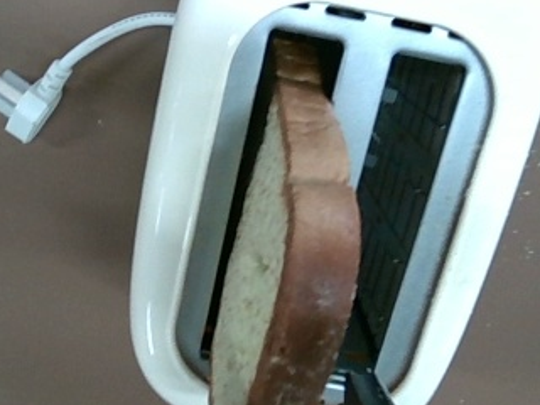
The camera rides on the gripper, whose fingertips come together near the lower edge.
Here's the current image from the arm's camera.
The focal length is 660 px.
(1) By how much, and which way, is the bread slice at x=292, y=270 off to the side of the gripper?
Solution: Right: 1.3 inches.
